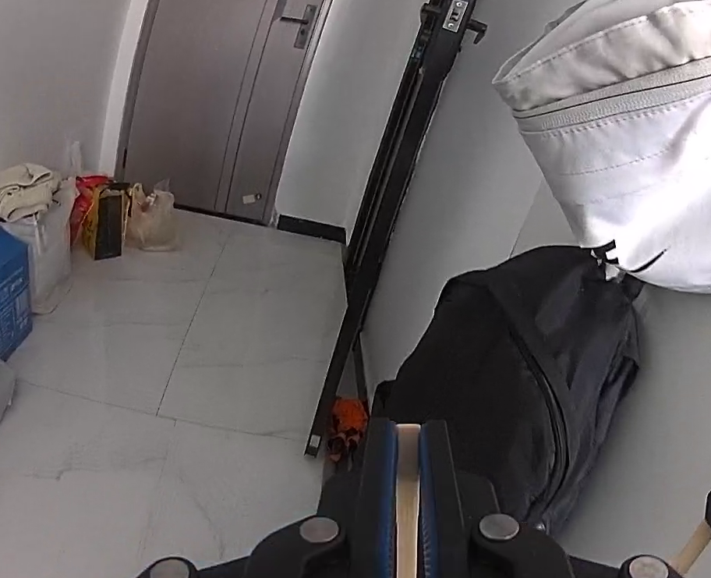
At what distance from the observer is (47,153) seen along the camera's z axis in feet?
4.990

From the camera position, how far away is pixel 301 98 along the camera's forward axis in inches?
83.35

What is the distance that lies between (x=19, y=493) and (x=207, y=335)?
2.521 feet

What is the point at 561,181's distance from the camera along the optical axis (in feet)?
0.850

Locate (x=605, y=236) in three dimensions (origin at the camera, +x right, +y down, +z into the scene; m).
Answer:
(0.154, -0.034, 0.269)

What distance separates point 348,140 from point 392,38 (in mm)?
532

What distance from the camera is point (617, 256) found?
0.277 metres

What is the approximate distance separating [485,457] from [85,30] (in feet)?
6.545

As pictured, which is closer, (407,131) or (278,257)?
(407,131)

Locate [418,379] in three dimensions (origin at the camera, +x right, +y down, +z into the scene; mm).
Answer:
(63, 91, 475)

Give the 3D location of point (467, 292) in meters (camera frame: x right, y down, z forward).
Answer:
(0.104, 0.003, 0.438)

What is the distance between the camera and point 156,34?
1920 millimetres

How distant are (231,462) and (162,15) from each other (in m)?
2.000

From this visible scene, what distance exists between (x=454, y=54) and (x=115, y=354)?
1112 millimetres

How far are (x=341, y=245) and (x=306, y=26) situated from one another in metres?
1.078

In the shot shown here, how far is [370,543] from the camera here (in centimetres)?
7.2

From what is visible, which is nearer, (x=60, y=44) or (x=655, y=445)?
(x=655, y=445)

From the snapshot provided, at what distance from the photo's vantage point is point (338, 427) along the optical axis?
1118mm

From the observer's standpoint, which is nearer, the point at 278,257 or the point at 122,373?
the point at 122,373

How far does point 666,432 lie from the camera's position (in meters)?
0.310

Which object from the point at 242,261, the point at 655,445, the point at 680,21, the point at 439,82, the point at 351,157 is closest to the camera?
the point at 680,21

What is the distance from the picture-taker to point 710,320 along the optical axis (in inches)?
11.48

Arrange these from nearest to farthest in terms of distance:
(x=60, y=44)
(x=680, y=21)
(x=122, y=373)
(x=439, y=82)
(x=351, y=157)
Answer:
(x=680, y=21), (x=439, y=82), (x=122, y=373), (x=60, y=44), (x=351, y=157)
